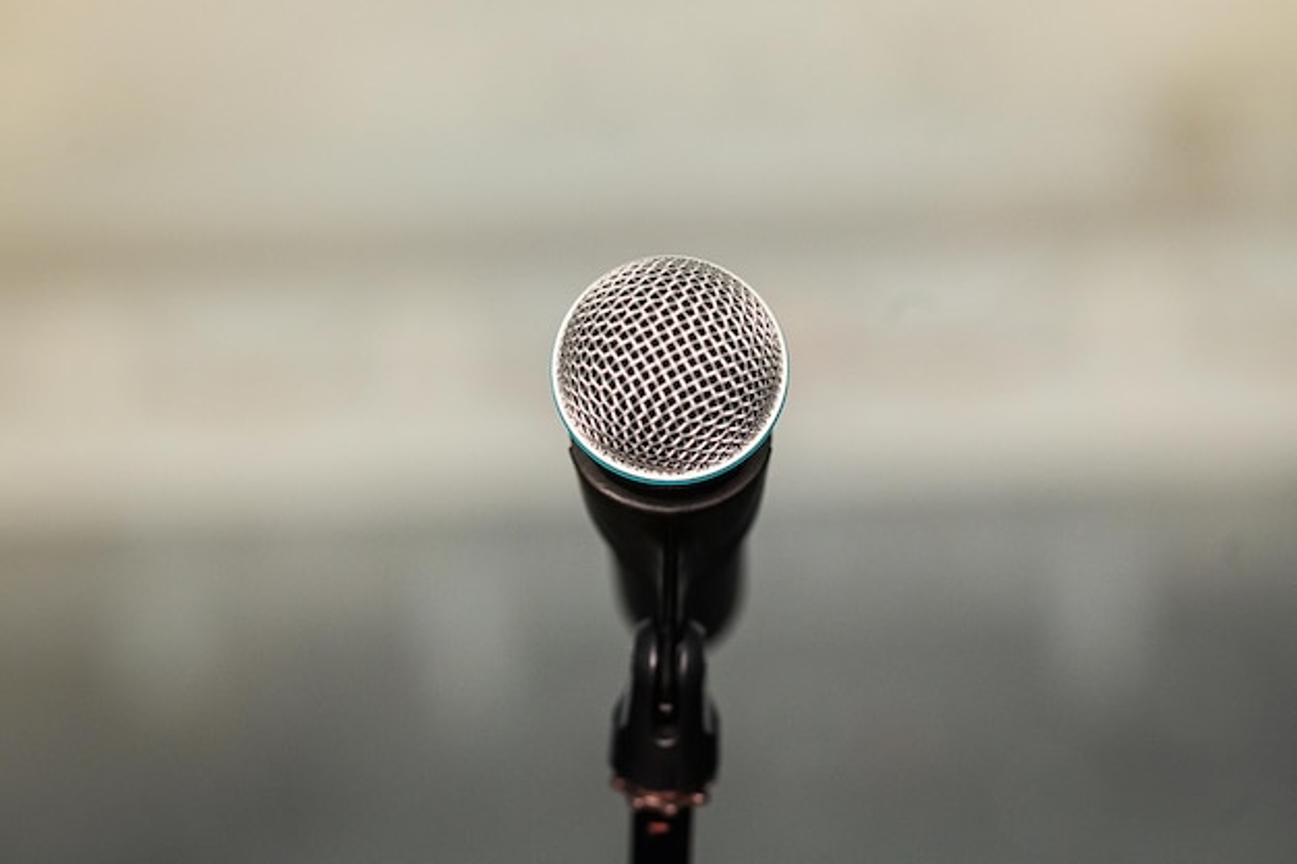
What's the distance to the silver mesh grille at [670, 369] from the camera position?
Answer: Its depth is about 42.1 centimeters.
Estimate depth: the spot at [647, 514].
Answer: 43.4 centimeters from the camera.
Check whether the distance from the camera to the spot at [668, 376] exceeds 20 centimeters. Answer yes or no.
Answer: yes
